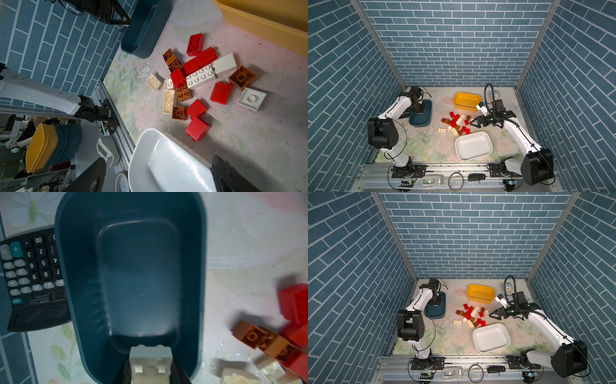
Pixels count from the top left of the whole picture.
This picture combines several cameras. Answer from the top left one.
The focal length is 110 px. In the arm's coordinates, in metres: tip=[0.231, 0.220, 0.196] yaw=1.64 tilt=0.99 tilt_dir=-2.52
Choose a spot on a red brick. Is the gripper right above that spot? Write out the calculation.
Red brick: pixel (197, 129)
Going straight down, the gripper lands at: (210, 147)
Gap right in the picture ≈ -0.013 m
Gap up in the picture ≈ 0.035 m
Picture right, in the arm's axes = (cos(yaw), sin(yaw)) = (cos(1.64), sin(1.64)) = (-0.069, 0.998)
Picture up, in the arm's axes = (-sin(yaw), cos(yaw)) = (-0.998, -0.069)
Move = gap right * picture right + gap up * picture up = -0.013 * (-0.069, 0.998) + 0.035 * (-0.998, -0.069) = (-0.034, -0.015) m
Goal = tip + move = (0.231, 0.220) + (-0.034, -0.015) = (0.197, 0.205) m
Length of the move = sqrt((-0.034)^2 + (-0.015)^2) = 0.037 m
Lined up (within 0.02 m)? 0.037 >= 0.02, so no
